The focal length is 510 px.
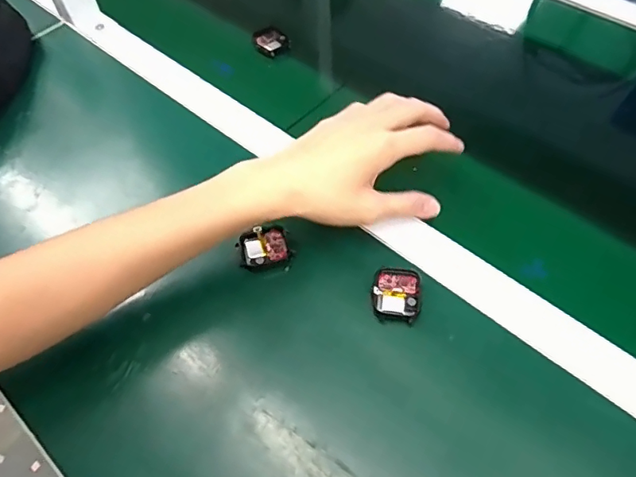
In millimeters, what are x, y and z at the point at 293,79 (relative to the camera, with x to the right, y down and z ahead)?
(-28, -184, 588)

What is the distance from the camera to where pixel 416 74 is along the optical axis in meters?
1.410

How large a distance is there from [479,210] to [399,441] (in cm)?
23.6

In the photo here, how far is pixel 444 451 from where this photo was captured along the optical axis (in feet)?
1.530

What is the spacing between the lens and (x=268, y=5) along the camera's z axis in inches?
96.44

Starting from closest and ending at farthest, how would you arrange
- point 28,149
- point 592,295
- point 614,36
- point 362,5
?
point 592,295
point 28,149
point 614,36
point 362,5

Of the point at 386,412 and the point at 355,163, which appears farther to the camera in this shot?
the point at 386,412

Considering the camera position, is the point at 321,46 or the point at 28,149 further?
the point at 321,46

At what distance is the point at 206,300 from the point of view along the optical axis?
0.441m

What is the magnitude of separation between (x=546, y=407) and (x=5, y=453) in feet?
3.675

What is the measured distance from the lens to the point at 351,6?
1384 mm

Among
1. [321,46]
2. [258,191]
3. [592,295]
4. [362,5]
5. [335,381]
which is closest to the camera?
[258,191]

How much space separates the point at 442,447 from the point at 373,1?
1.224 metres

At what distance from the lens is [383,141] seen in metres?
0.395

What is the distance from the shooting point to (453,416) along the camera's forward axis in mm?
473

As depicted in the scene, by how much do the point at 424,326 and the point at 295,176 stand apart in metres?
0.203

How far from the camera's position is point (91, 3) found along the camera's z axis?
633 millimetres

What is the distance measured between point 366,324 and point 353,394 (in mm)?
68

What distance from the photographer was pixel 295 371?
48.3cm

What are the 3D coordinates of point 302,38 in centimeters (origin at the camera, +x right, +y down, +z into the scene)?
(-2.9, -38.0, 96.4)

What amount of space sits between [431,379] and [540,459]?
11.1 cm

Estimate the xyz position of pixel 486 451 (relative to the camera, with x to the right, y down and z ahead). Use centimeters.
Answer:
(15.1, 19.1, 45.5)

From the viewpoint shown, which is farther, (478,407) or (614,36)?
(614,36)
